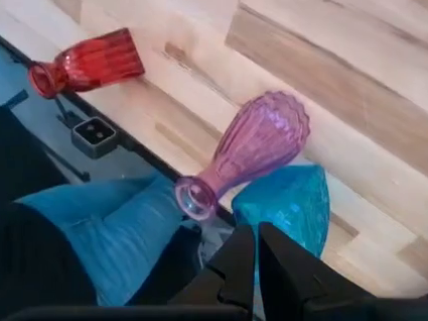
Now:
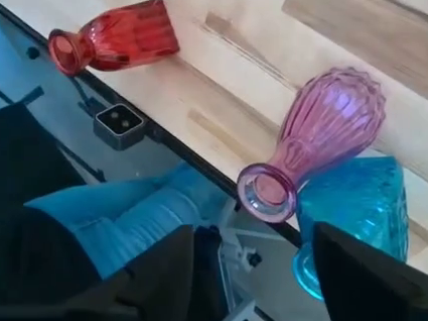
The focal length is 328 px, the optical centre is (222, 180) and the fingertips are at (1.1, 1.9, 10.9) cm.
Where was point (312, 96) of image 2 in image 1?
[243, 118]
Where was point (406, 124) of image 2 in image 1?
[326, 137]
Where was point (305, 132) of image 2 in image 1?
[235, 149]
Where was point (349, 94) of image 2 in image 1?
[274, 116]
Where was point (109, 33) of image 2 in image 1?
[81, 61]
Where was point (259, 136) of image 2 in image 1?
[213, 146]
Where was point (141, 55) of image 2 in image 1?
[111, 77]
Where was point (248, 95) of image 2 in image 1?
[203, 111]
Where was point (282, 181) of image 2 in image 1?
[205, 190]
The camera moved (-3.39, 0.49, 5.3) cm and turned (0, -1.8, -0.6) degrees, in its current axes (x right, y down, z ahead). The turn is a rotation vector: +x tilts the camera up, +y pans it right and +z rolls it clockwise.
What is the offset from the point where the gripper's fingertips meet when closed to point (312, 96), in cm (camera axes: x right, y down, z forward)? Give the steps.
Same point in image 1: (243, 118)
Lens distortion: small
Corrected for the turn = (243, 118) rotated by (0, 1.8, 0.6) degrees = (254, 118)
Disparity in x = 254 - 312 = -58 px
Pixels from centre = 254 - 222 = 32 px
Depth = (focal length * move right - pixels from centre * move ahead) / disparity = (328 * (-3.39) - 32 * 5.3) / (-58) = (-1111.92 - 169.6) / (-58) = -1281.52 / (-58) = 22.1 cm
Right of the camera = (x - centre x) * depth / focal length = (312 - 222) * 22.1 / 328 = 6.1 cm
Down from the camera = (y - centre y) * depth / focal length = (96 - 180) * 22.1 / 328 = -5.7 cm
From the fingertips = (right, down, depth) - fingertips = (6.1, -5.7, 22.1) - (1.1, 1.9, 10.9) = (5.0, -7.6, 11.2) cm
Between the fingers? no
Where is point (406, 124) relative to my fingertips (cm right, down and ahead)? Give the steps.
Same point in image 1: (326, 137)
Lens distortion: small
Corrected for the turn = (326, 137) rotated by (0, 1.8, 0.6) degrees = (338, 138)
Disparity in x = 338 - 406 = -68 px
Pixels from centre = 338 - 222 = 116 px
Depth = (focal length * move right - pixels from centre * move ahead) / disparity = (328 * (-3.39) - 116 * 5.3) / (-68) = (-1111.92 - 614.8) / (-68) = -1726.72 / (-68) = 25.4 cm
Right of the camera = (x - centre x) * depth / focal length = (406 - 222) * 25.4 / 328 = 14.2 cm
Down from the camera = (y - centre y) * depth / focal length = (124 - 180) * 25.4 / 328 = -4.3 cm
From the fingertips = (right, down, depth) - fingertips = (14.2, -4.3, 25.4) - (1.1, 1.9, 10.9) = (13.1, -6.2, 14.5) cm
Between the fingers? no
